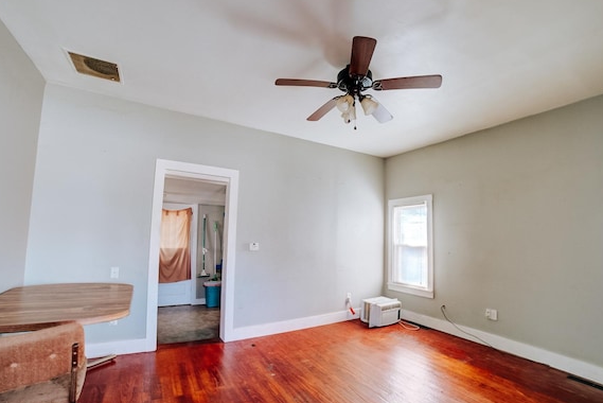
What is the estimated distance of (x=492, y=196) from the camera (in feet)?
11.7

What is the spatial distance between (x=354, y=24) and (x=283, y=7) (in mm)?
497

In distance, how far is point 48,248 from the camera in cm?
259

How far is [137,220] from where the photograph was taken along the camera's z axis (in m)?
2.98

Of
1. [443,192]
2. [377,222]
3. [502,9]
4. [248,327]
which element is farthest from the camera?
[377,222]

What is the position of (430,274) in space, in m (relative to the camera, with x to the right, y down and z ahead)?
(1.91, 1.09, 4.11)

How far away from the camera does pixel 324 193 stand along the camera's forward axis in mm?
4345

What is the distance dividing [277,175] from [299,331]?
2190 mm

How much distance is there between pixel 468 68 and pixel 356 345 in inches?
122

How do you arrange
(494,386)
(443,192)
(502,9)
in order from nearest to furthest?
(502,9)
(494,386)
(443,192)

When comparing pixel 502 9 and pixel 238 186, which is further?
pixel 238 186

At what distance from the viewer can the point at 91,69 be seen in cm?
253

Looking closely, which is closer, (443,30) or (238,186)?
(443,30)

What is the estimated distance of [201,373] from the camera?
2529 millimetres

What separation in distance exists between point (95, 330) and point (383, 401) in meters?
2.82

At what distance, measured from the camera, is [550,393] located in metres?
2.37

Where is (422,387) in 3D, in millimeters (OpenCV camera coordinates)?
(1062, 1648, 2412)

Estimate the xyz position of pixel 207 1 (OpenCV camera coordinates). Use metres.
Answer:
(-0.60, -1.26, 1.79)

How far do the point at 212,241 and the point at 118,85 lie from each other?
382 cm

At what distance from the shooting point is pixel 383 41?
83.9 inches

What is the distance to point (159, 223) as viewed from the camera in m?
3.05

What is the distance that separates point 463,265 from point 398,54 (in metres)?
2.89
